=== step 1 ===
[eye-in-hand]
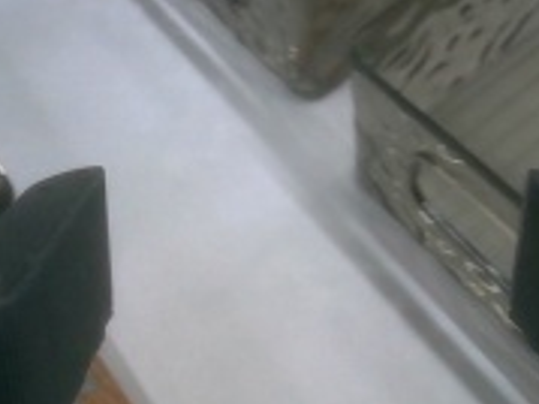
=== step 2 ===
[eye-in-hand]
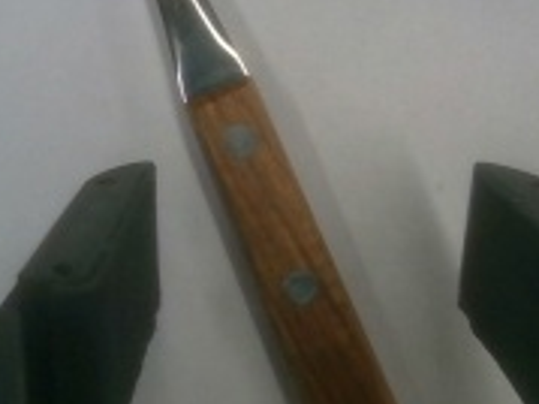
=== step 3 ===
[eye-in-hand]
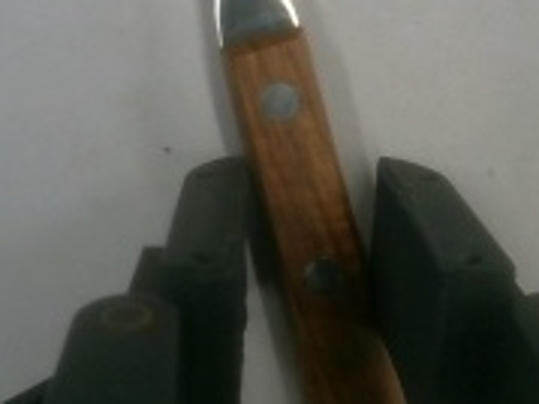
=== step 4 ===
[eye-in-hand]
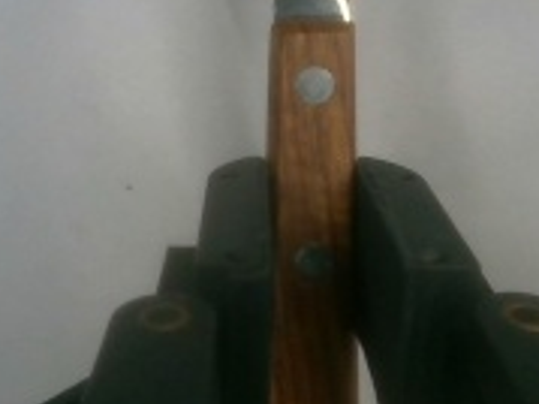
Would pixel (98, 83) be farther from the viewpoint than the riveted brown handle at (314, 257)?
Yes.
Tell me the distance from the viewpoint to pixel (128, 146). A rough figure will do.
15 cm.
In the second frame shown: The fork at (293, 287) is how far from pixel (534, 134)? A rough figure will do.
5 cm.
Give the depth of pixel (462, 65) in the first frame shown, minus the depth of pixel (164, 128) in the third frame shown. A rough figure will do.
14 cm.
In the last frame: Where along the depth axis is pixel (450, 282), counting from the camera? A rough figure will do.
7 cm.
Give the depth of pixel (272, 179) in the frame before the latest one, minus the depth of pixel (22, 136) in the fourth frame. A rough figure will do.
-5 cm.
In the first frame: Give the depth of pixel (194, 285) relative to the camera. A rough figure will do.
24 cm.
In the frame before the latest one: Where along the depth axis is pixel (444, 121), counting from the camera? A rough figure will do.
11 cm.
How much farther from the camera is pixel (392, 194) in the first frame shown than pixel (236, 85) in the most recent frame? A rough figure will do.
8 cm.
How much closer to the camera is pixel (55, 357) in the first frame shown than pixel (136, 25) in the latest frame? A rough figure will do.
8 cm.
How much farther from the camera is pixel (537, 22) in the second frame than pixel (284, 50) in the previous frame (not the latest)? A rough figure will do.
3 cm.
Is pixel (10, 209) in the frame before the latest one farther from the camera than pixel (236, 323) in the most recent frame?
Yes.
